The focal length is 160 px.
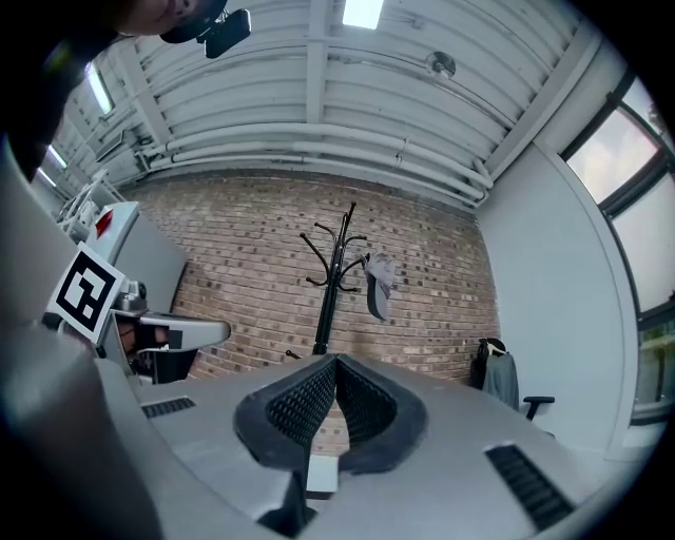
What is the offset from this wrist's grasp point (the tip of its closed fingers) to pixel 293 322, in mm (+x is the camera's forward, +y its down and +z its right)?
(803, 239, -256)

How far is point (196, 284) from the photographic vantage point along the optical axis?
2.966 feet

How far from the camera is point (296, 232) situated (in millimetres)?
1122

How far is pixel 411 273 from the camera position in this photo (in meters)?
1.116

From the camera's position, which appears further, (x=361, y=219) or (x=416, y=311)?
(x=361, y=219)

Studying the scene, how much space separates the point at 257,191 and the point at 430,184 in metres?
1.628

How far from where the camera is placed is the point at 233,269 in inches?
38.33

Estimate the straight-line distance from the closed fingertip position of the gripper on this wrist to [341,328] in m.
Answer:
0.870

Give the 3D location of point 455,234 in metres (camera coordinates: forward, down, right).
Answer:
(1.325, -0.377, 1.143)

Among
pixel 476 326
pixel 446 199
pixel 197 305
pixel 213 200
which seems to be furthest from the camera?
pixel 446 199

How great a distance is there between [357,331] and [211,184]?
6.224 ft

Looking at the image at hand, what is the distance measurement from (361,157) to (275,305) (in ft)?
4.340

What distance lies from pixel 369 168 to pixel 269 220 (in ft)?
3.251

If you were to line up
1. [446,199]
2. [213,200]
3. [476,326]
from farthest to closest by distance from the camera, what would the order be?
[446,199] → [213,200] → [476,326]

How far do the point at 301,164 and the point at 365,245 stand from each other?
1040 mm

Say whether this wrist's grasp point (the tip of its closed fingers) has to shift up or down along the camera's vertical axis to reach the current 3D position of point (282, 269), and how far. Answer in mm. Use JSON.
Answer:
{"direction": "up", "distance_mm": 78}

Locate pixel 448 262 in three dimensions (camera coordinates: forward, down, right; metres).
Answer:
(1.199, -0.096, 0.948)

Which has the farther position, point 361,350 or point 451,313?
point 451,313

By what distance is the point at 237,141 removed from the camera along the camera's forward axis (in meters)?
1.147

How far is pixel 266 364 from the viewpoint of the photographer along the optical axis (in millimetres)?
804

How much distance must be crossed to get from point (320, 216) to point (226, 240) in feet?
2.430

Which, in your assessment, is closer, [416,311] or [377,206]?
[416,311]

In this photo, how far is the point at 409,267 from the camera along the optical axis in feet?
3.716

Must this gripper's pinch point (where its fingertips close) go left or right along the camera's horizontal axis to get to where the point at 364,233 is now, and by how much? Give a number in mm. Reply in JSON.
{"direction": "right", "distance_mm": 210}

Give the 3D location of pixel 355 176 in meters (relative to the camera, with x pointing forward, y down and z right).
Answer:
(1.409, -0.944, 0.177)

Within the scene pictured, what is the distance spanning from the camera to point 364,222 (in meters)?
1.226

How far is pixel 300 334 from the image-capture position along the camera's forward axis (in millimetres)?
889
